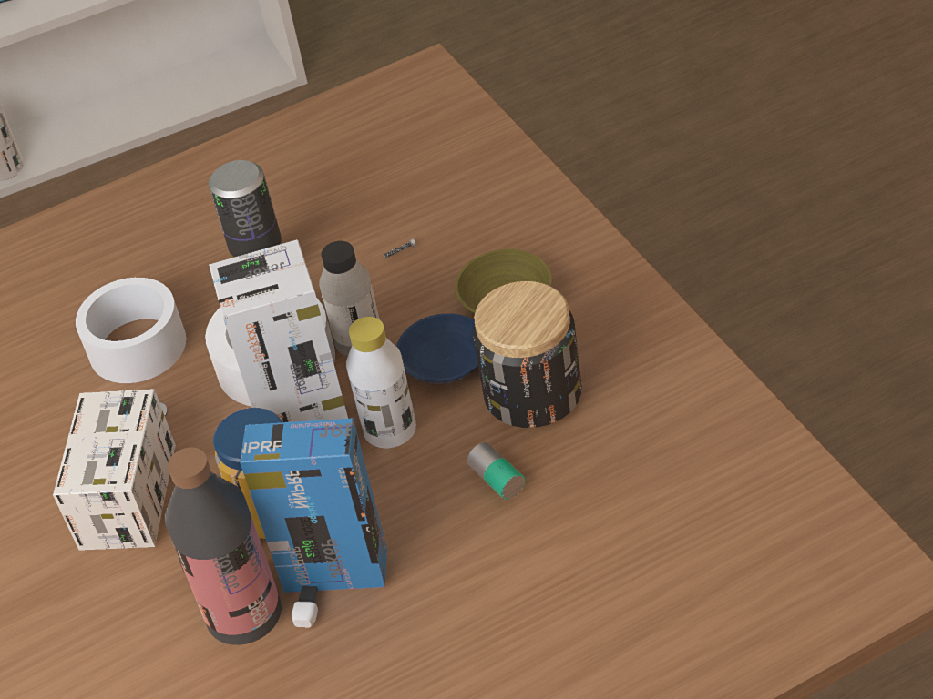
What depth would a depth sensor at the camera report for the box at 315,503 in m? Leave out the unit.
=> 1.37
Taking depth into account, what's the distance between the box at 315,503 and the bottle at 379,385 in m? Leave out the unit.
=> 0.16
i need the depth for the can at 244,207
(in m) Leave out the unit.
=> 1.63
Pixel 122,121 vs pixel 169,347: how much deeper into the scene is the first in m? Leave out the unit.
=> 1.63
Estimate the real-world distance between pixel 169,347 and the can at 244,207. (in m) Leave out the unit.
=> 0.15
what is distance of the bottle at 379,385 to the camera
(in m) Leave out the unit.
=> 1.49
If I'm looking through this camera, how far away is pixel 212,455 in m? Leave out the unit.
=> 1.57
